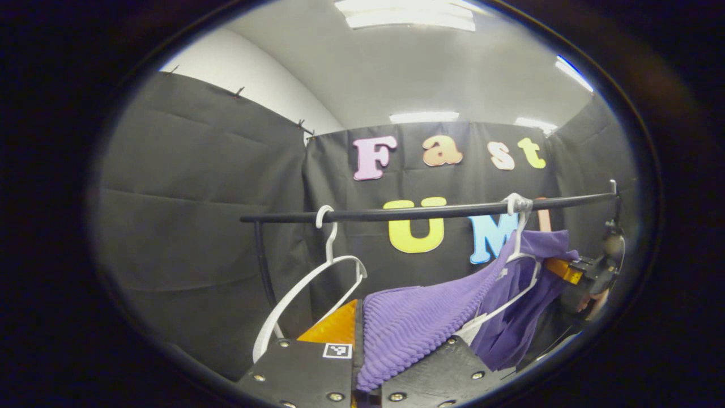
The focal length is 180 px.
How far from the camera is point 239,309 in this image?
578 mm

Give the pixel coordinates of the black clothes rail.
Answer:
[430, 212]

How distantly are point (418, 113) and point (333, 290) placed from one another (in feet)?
8.491

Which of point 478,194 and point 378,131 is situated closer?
point 478,194

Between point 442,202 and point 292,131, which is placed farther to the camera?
point 292,131

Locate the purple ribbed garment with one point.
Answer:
(419,323)

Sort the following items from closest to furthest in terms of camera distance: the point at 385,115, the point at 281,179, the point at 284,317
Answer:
the point at 284,317
the point at 281,179
the point at 385,115

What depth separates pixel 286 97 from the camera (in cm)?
132.1

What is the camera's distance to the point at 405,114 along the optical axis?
7.276 ft

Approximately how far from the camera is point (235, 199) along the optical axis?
74.4 cm

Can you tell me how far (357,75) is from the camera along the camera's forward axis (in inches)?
60.45

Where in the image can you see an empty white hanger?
[308, 289]

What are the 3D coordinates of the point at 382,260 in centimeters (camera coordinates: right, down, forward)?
(11.0, 31.5, 89.6)

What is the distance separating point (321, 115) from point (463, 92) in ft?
6.045

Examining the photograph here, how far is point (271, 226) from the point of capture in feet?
2.874

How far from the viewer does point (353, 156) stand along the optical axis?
43.47 inches

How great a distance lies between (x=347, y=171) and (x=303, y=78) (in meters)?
1.619

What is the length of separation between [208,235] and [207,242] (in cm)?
3.7

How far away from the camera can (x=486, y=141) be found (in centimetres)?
92.7

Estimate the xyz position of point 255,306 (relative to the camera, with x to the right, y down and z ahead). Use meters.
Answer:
(-0.525, 0.558, 0.659)
